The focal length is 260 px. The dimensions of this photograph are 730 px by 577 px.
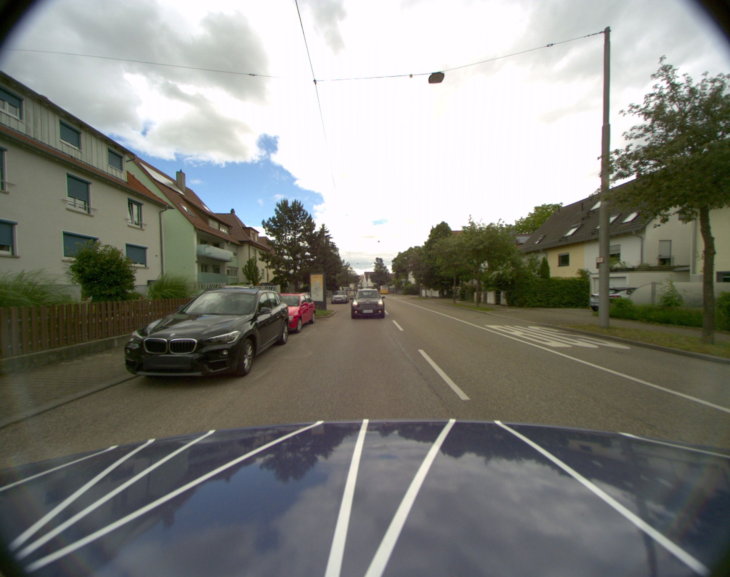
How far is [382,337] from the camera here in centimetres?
918

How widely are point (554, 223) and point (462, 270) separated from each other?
16002 millimetres

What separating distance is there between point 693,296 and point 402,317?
467 inches

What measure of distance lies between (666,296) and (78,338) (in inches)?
741

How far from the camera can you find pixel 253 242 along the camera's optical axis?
35.0 meters

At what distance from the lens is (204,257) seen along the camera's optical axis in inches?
984

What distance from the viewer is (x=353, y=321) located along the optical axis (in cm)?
1310

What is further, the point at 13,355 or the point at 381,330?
the point at 381,330

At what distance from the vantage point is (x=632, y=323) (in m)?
11.0

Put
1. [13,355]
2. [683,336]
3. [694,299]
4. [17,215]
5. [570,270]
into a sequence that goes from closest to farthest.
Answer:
1. [13,355]
2. [683,336]
3. [694,299]
4. [17,215]
5. [570,270]

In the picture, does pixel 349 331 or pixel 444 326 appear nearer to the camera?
pixel 349 331

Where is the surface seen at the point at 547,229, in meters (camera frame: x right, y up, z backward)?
(22.39, 7.69, -31.73)

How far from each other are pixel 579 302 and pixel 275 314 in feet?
69.6

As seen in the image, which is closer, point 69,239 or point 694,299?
point 694,299

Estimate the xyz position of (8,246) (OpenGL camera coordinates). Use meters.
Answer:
(-14.27, 1.80, -10.23)

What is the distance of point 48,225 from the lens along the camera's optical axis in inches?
454

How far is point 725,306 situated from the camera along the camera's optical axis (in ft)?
28.4

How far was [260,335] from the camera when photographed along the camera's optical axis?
5480 millimetres

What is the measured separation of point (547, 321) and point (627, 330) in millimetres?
3226

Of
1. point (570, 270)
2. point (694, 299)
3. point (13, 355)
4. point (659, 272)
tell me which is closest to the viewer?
point (13, 355)

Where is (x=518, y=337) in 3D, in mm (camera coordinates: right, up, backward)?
(5405, -1644, -9116)

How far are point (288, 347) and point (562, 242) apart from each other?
29577 mm

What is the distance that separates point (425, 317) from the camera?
49.7ft
